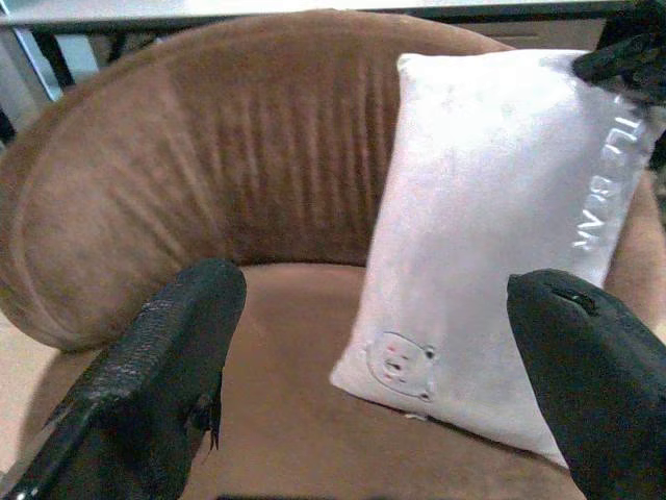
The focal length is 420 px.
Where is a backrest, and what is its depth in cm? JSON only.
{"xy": [234, 141], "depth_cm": 63.5}
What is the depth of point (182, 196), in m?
0.645
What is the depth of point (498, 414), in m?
0.442
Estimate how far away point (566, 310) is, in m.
0.078
